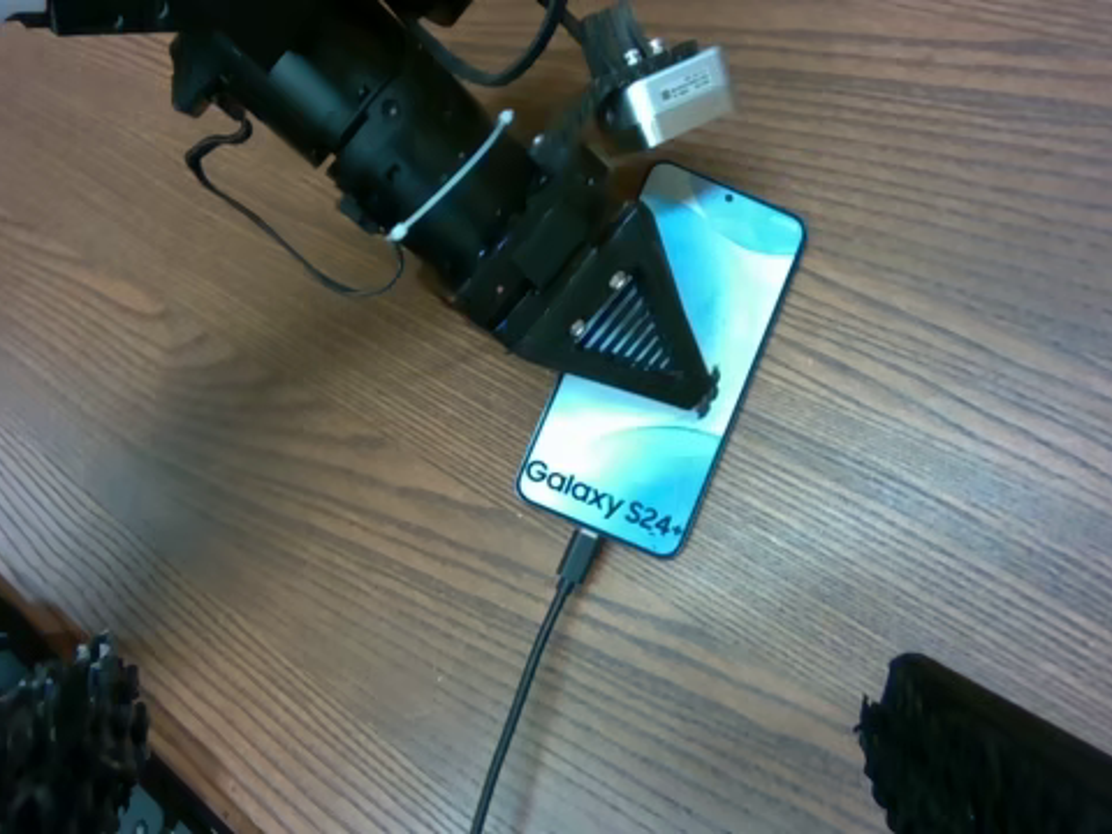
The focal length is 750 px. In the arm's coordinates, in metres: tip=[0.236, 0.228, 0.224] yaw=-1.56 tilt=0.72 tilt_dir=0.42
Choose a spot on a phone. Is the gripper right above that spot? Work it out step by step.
Phone: at (626, 450)
Where the gripper would land: (711, 615)
Error right in the image ≈ -0.032 m
Error up in the image ≈ 0.070 m
Image right, in the arm's axes = (cos(yaw), sin(yaw)) = (cos(-1.56), sin(-1.56)) = (0.011, -1.000)
Image up, in the arm's axes = (-sin(yaw), cos(yaw)) = (1.000, 0.011)
Move = error right * image right + error up * image up = -0.032 * (0.011, -1.000) + 0.070 * (1.000, 0.011) = (0.070, 0.033) m
New position = tip + move = (0.236, 0.228) + (0.070, 0.033) = (0.306, 0.261) m
Length of the move = sqrt(0.070^2 + 0.033^2) = 0.077 m
Lined up (within 0.02 m)? 0.077 >= 0.02, so no
